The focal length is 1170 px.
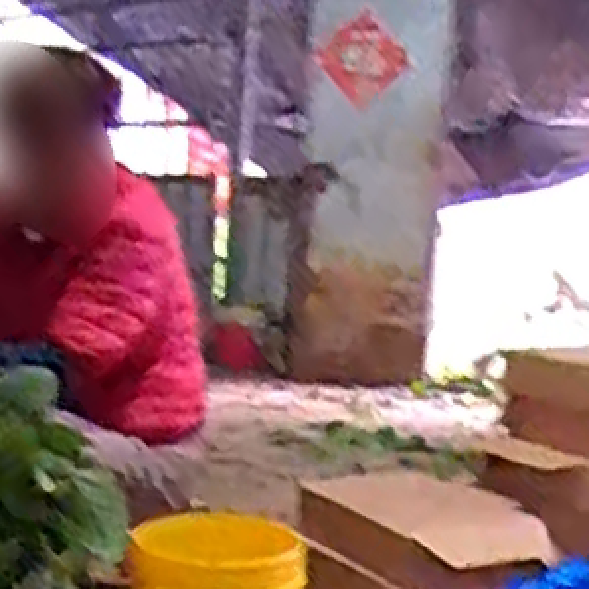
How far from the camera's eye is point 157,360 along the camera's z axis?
1.79 meters

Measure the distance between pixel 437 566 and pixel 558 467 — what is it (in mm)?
425

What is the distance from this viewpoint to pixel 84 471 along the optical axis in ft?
4.41

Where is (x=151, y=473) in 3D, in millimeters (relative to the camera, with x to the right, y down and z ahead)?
(-200, 249, 1609)

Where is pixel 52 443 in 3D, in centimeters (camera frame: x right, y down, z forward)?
(-27.3, 16.8, 130.2)

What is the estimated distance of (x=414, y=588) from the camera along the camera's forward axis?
1668 millimetres

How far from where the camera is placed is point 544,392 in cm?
197.8

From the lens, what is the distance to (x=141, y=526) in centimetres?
152.6

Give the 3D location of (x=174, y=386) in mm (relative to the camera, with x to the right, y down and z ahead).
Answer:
(-181, 139, 1755)

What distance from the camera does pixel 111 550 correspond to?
151.1 centimetres

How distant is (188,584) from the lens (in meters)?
1.50

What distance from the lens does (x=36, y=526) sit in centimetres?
114.3

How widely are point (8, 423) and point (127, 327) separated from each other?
37.5 centimetres

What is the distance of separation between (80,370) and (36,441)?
34.3 centimetres

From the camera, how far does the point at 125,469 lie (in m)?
1.46

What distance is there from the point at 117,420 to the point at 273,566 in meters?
0.34
